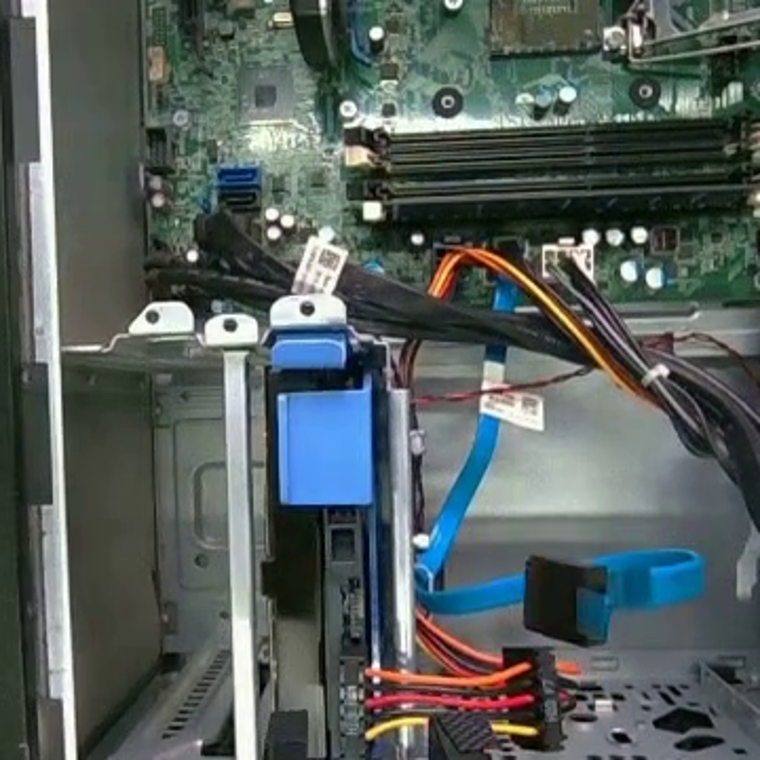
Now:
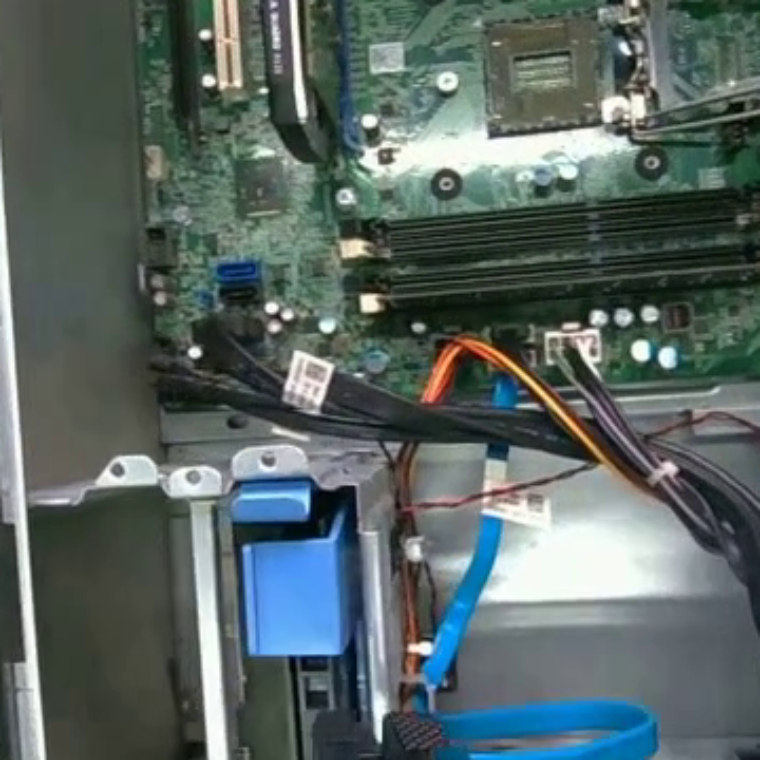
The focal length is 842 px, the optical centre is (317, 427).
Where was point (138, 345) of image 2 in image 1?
[133, 247]
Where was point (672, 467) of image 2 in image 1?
[664, 369]
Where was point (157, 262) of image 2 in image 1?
[156, 164]
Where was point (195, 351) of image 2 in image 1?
[192, 254]
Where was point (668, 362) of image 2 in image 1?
[654, 282]
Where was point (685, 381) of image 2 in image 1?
[667, 304]
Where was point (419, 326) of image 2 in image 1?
[417, 238]
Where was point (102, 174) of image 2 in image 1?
[112, 60]
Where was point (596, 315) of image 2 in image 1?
[588, 234]
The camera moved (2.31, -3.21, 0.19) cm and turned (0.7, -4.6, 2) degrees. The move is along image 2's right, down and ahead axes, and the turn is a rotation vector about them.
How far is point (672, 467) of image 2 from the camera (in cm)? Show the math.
Match in image 1: (664, 369)
Lens distortion: small
Corrected for the turn = (664, 369) rotated by (-0.7, 4.6, -2) degrees = (743, 364)
Disparity in y = 364 - 467 = -103 px
Pixels from centre = 364 - 427 = -63 px
Depth = (focal length * move down - pixels from centre * move ahead) / disparity = (842 * (-3.21) - (-63) * 0.19) / (-103) = (-2702.82 - (-11.97)) / (-103) = -2690.85 / (-103) = 26.1 cm
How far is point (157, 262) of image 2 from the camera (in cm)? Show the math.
Match in image 1: (156, 164)
Lens distortion: small
Corrected for the turn = (156, 164) rotated by (-0.7, 4.6, -2) degrees = (217, 183)
Disparity in y = 183 - 262 = -79 px
Pixels from centre = 183 - 427 = -244 px
Depth = (focal length * move down - pixels from centre * move ahead) / disparity = (842 * (-3.21) - (-244) * 0.19) / (-79) = (-2702.82 - (-46.36)) / (-79) = -2656.46 / (-79) = 33.6 cm
